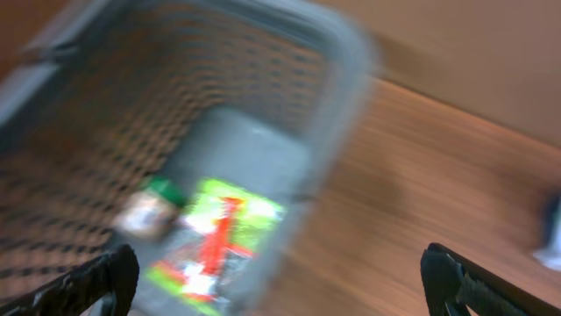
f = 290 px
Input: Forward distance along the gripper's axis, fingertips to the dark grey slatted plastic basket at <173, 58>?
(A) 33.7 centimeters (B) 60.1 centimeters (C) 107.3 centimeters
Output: A
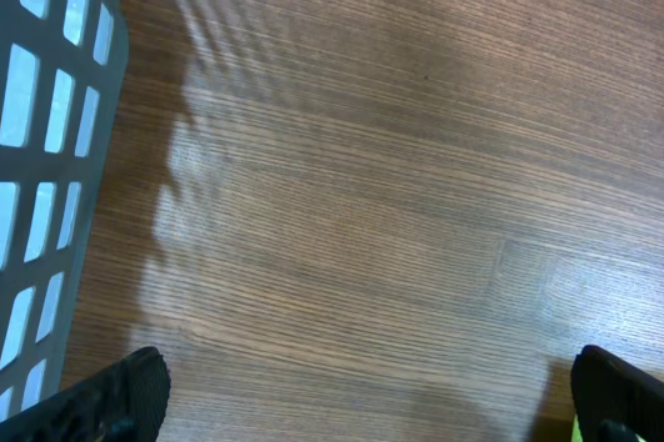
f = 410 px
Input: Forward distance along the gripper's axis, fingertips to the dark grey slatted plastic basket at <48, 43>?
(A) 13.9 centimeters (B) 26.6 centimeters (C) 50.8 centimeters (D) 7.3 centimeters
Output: D
